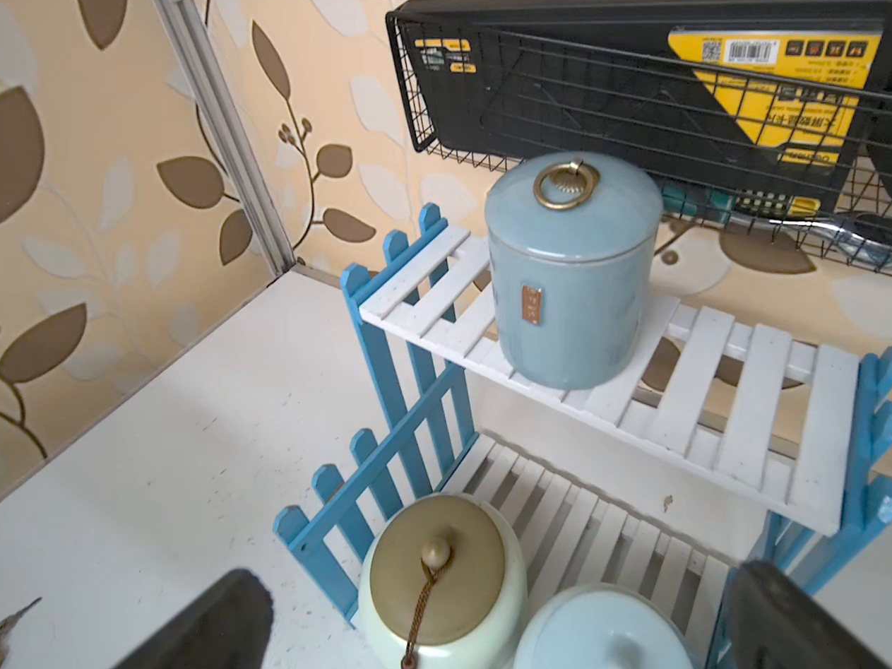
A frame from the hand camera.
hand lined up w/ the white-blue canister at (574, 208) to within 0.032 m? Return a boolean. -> false
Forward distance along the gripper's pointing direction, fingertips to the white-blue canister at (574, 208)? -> 13.6 cm forward.
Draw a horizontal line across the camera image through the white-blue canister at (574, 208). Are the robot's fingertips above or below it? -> Below.
